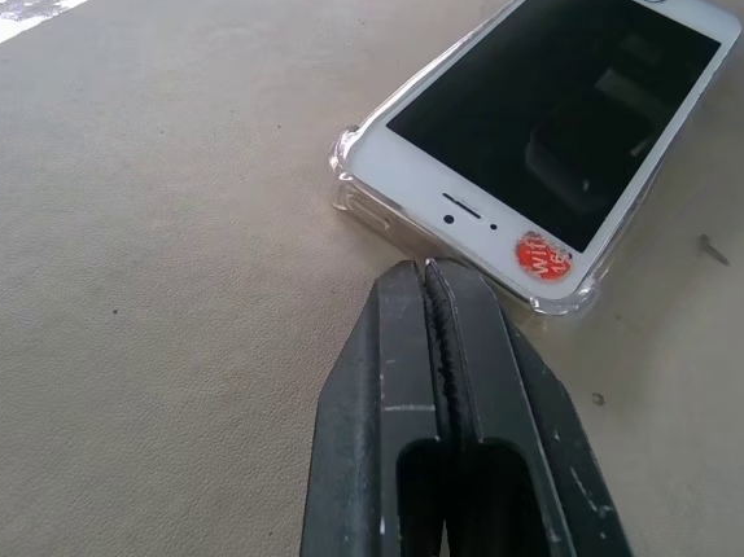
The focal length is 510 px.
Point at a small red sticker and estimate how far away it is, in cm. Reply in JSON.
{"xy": [541, 257], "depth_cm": 10.3}
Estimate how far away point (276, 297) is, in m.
0.101
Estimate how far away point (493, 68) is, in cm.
12.9
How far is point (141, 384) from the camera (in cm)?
8.9
